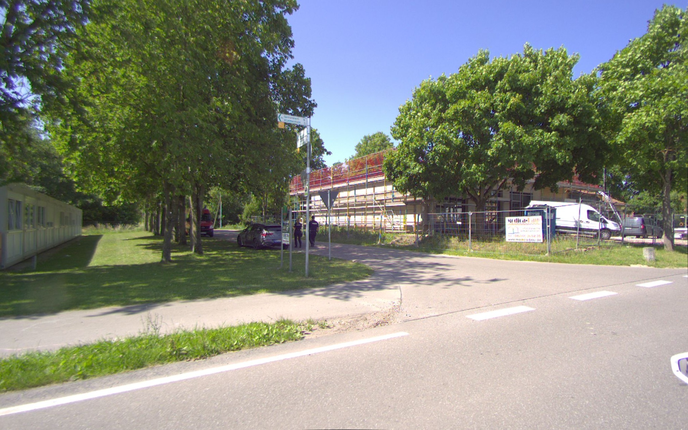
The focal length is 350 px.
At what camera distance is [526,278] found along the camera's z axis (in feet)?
29.3

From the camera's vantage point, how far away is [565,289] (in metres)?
7.71

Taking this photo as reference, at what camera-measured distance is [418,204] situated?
26189 mm

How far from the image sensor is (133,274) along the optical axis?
9972mm

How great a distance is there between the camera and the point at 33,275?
10144 millimetres

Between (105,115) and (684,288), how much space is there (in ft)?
62.2

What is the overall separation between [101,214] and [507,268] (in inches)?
2402

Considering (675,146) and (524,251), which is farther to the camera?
(675,146)

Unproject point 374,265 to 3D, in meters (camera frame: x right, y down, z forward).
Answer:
(0.92, 1.53, 11.65)

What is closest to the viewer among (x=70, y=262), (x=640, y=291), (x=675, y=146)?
(x=640, y=291)

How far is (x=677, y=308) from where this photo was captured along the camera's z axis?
6.10 metres

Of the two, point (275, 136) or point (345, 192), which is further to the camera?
point (345, 192)

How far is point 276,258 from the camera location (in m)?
13.7

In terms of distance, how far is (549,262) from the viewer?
12086mm

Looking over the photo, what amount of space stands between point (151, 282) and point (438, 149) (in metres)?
13.4

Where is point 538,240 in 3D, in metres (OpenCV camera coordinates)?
(8.88, 1.02, 16.36)

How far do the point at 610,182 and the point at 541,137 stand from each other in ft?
151

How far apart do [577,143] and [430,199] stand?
27.5ft

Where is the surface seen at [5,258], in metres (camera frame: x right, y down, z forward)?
(-11.94, 1.39, 12.35)

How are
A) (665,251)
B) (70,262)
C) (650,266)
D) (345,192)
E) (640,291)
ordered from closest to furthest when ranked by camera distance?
(640,291), (650,266), (70,262), (665,251), (345,192)

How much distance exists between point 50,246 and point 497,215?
1278 inches

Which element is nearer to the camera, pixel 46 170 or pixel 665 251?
pixel 665 251

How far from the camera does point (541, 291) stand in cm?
735
